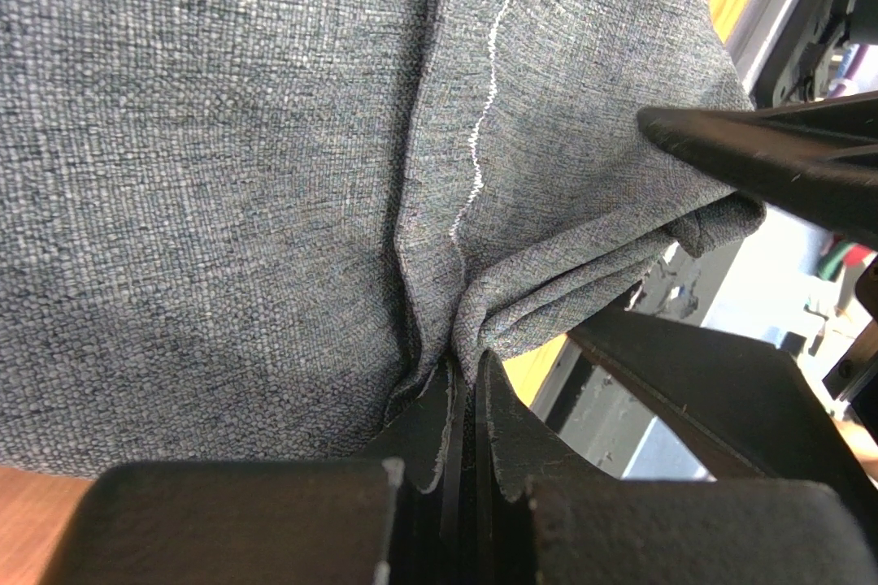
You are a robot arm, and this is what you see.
(1) Lateral offset, tool tip to the napkin at (190, 183), in cm?
Solution: 4.5 centimeters left
